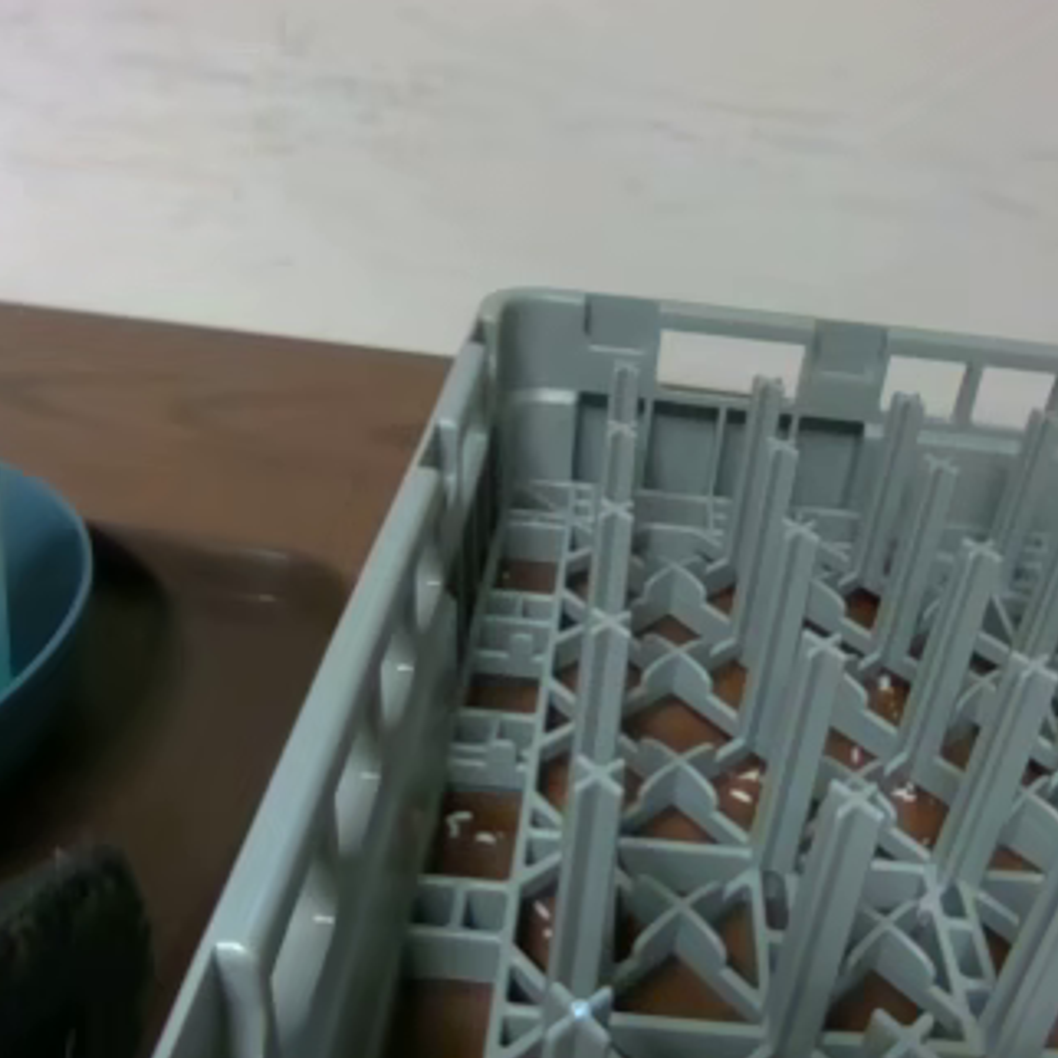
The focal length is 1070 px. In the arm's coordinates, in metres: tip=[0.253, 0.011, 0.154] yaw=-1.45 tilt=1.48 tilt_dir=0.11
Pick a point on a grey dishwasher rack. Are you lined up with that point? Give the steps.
Grey dishwasher rack: at (984, 770)
Spot straight below the gripper: below the picture
Error right in the picture ≈ 0.103 m
Error up in the picture ≈ 0.160 m
Picture right, in the arm's axes = (cos(yaw), sin(yaw)) = (cos(-1.45), sin(-1.45)) = (0.121, -0.993)
Picture up, in the arm's axes = (-sin(yaw), cos(yaw)) = (0.993, 0.121)
Move = error right * picture right + error up * picture up = 0.103 * (0.121, -0.993) + 0.160 * (0.993, 0.121) = (0.171, -0.083) m
New position = tip + move = (0.253, 0.011) + (0.171, -0.083) = (0.424, -0.072) m
Length of the move = sqrt(0.171^2 + (-0.083)^2) = 0.190 m
Lined up (within 0.02 m)? 0.190 >= 0.02, so no
